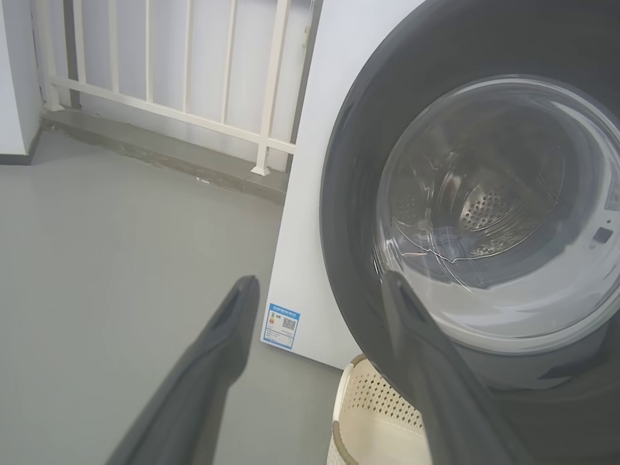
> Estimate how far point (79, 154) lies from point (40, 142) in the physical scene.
roughly 18 centimeters
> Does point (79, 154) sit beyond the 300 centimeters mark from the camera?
no
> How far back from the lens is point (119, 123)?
roughly 159 centimeters
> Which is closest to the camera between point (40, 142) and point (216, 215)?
point (216, 215)
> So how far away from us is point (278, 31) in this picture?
roughly 118 centimeters
